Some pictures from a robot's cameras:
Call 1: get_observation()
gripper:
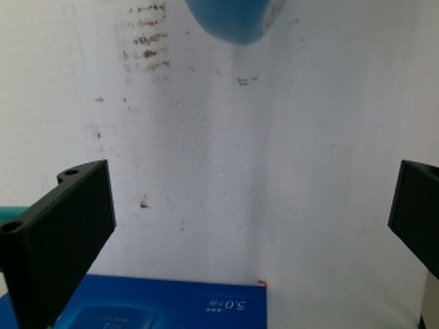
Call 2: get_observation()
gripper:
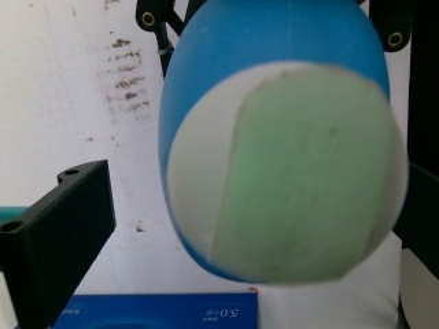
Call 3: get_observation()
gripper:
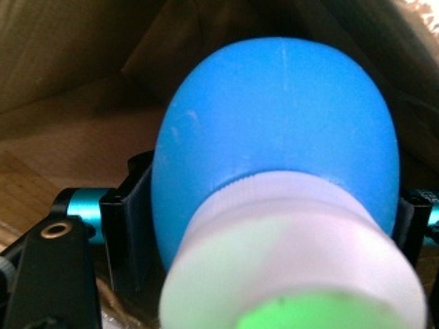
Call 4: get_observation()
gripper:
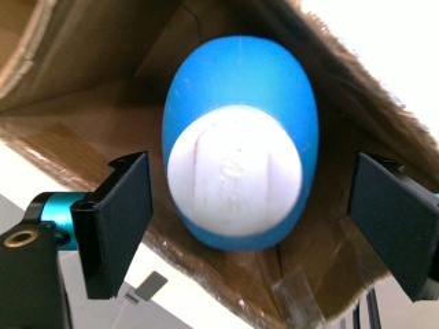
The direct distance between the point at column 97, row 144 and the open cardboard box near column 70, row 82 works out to 3.4 cm.
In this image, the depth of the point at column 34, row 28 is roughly 9.0 cm.
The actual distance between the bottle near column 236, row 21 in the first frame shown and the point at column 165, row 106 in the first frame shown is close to 8.9 cm.
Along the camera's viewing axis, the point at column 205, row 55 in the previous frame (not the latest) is 19.7 cm out.
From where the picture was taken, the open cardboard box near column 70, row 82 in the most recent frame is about 14.1 cm away.
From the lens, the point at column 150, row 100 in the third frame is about 19.7 cm away.
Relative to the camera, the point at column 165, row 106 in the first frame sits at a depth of 25.3 cm.
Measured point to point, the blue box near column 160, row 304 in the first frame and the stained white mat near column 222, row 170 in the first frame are 13.0 cm apart.
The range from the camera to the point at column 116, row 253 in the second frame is 31.5 cm.
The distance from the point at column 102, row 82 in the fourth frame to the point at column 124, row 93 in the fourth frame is 1.9 cm.
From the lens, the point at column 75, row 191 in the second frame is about 7.8 cm away.
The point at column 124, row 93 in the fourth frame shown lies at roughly 20.1 cm from the camera.
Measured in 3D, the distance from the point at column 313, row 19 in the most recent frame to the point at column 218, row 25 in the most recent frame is 16.1 cm.
